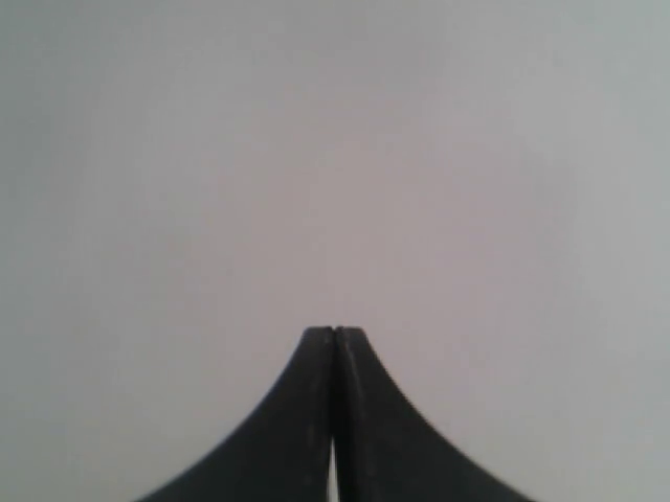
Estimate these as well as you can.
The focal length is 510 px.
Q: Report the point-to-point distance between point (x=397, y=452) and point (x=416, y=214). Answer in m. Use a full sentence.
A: Going straight from point (x=397, y=452) to point (x=416, y=214) covers 0.665m.
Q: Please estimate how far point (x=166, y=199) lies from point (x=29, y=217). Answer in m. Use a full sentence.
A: A string stretched from point (x=166, y=199) to point (x=29, y=217) would measure 0.197m.
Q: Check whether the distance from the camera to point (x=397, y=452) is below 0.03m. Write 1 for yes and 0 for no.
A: 0
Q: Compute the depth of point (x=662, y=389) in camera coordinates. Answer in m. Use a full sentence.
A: Point (x=662, y=389) appears at a camera distance of 0.666m.
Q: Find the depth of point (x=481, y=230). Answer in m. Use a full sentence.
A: The distance from the camera to point (x=481, y=230) is 0.712m.
